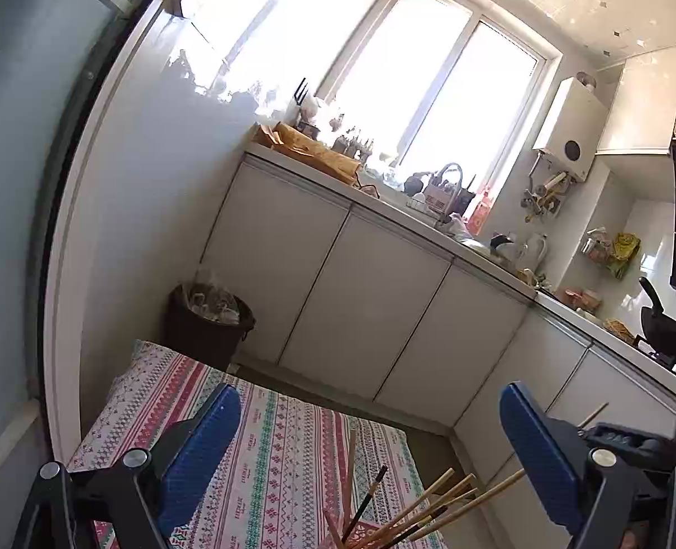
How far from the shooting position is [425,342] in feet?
4.070

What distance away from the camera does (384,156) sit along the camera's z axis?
1682 millimetres

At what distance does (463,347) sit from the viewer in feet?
4.103

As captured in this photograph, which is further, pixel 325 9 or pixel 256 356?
pixel 256 356

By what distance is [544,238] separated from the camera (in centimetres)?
160.9

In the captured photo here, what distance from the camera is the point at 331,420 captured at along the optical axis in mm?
686

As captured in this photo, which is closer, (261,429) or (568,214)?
(261,429)

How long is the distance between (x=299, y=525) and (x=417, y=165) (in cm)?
171.0

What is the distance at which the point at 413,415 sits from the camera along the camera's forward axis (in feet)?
4.369

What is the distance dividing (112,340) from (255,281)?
0.588 meters

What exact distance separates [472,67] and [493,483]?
6.750ft

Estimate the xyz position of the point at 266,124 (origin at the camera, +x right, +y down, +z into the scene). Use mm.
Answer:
(-264, -535, 1131)

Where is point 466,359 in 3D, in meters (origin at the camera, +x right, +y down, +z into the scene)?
(0.503, 0.336, 1.264)

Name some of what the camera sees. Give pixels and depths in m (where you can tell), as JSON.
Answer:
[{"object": "dark bin", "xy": [204, 325], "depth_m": 0.906}, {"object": "wok", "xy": [669, 331]}, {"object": "patterned tablecloth", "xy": [272, 487], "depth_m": 0.454}]

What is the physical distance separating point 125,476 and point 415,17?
7.197 ft

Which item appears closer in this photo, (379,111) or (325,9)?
(325,9)

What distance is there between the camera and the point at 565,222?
1.543 metres

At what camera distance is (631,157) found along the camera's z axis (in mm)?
1069
